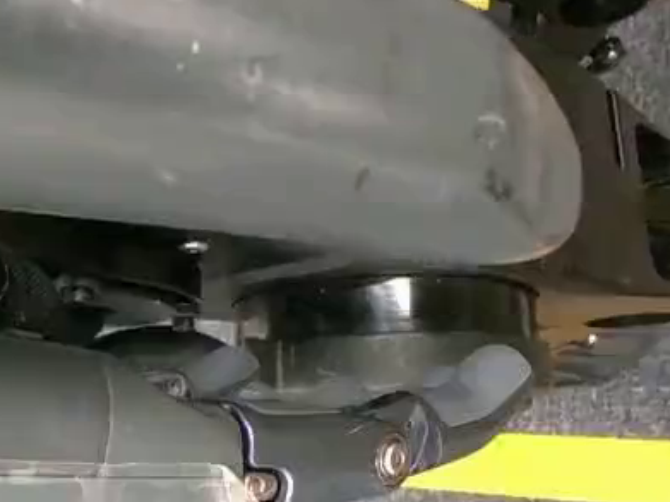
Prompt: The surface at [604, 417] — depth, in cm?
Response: about 69.9 cm

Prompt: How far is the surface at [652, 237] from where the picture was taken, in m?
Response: about 0.304 m

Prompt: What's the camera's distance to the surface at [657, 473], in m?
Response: about 0.670 m

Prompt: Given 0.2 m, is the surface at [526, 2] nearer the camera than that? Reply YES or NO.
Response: NO

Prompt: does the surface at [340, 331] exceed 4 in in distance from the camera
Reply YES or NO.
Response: YES

